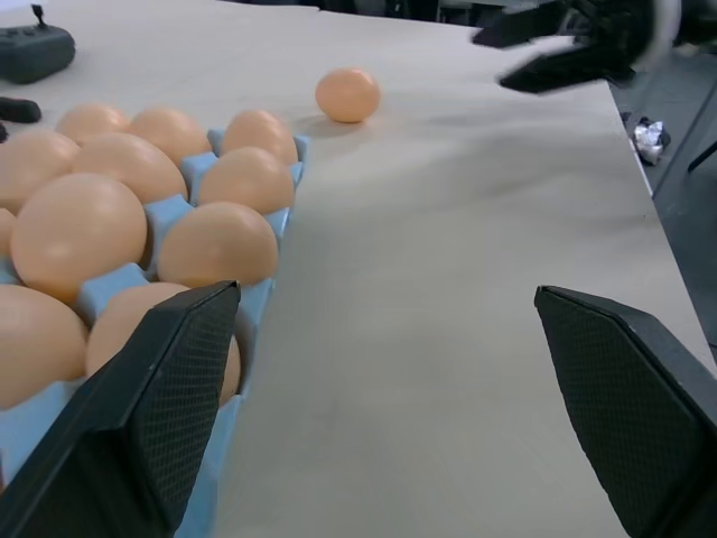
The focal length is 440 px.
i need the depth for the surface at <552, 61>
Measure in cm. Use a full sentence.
The scene depth at the surface at <552, 61> is 30.4 cm.

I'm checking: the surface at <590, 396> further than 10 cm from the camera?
No

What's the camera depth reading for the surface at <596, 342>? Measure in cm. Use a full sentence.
Looking through the camera, the surface at <596, 342> is about 7.8 cm away.

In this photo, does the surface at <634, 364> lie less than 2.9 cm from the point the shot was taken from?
No

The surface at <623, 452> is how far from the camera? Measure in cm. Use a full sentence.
The camera is separated from the surface at <623, 452> by 7.0 cm.

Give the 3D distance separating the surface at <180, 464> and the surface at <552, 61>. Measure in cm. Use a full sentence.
The vector from the surface at <180, 464> to the surface at <552, 61> has a length of 33.7 cm.

